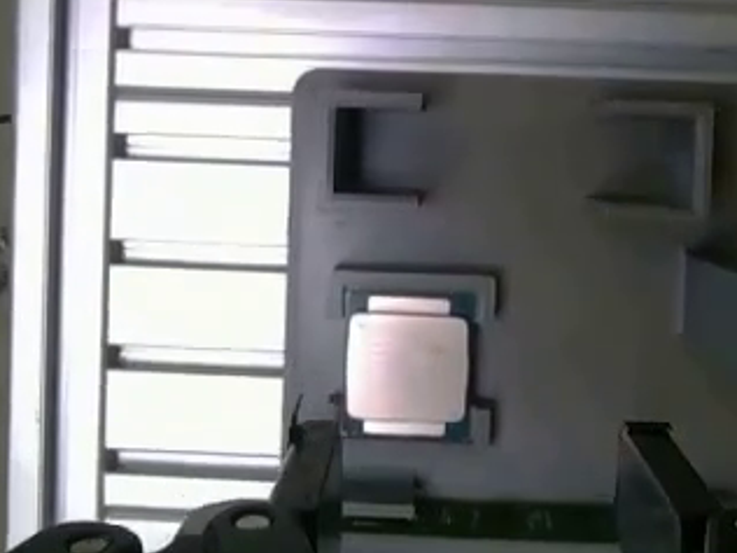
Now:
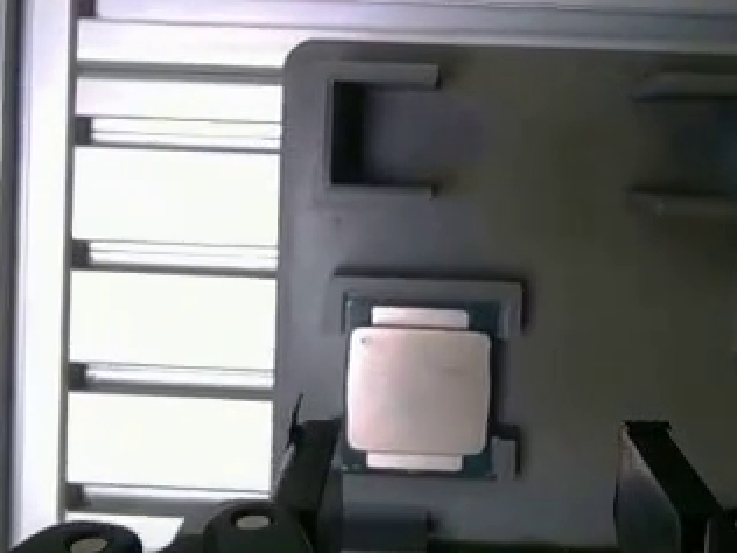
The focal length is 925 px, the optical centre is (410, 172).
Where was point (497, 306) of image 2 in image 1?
[474, 296]
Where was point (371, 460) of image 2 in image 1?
[368, 427]
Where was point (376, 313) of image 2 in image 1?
[372, 302]
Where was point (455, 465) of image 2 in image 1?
[439, 431]
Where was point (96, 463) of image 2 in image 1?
[132, 431]
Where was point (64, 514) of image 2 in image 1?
[102, 478]
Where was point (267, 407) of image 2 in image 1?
[278, 383]
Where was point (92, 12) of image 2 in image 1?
[127, 44]
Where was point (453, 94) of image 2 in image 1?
[438, 115]
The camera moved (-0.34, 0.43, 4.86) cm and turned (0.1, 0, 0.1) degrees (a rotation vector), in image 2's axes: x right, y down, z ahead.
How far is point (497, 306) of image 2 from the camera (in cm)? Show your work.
Match in image 1: (474, 296)
Lens distortion: small
Corrected for the turn = (474, 296) rotated by (-0.1, 0, -0.1) degrees = (474, 298)
Disparity in x = 474 - 497 = -23 px
Pixels from centre = 474 - 410 = 64 px
Depth = (focal length * move right - pixels from centre * move ahead) / disparity = (925 * (-0.34) - 64 * 4.86) / (-23) = (-314.5 - 311.04) / (-23) = -625.54 / (-23) = 27.2 cm
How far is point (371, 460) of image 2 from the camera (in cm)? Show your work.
Match in image 1: (368, 427)
Lens distortion: small
Corrected for the turn = (368, 427) rotated by (-0.1, 0, -0.1) degrees = (368, 429)
Disparity in y = 429 - 460 = -31 px
Pixels from centre = 429 - 172 = 257 px
Depth = (focal length * move down - pixels from centre * move ahead) / disparity = (925 * 0.43 - 257 * 4.86) / (-31) = (397.75 - 1249.02) / (-31) = -851.27 / (-31) = 27.5 cm
